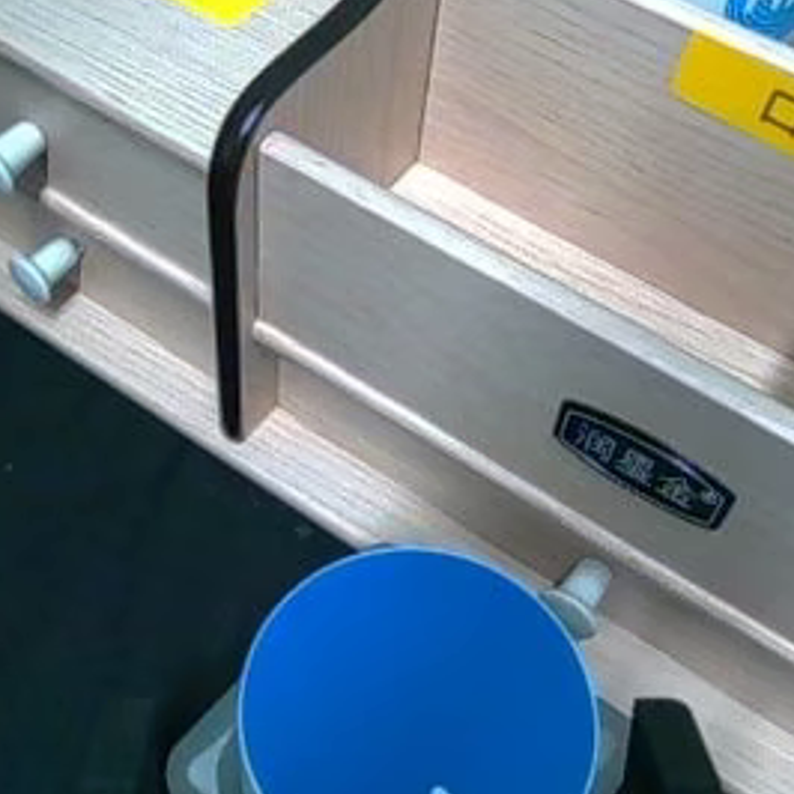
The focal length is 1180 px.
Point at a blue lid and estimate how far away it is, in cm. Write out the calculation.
Pixel: (416, 694)
Edges: (240, 723), (595, 723)
Size in the image = 595 - 240 = 355 px
Physical size ~ 5.6 cm
Distance = focal length * physical size / size in the image = 1180 * 5.6 / 355 = 18.6 cm
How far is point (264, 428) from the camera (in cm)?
26.0
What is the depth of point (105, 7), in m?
0.23
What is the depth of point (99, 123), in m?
0.22
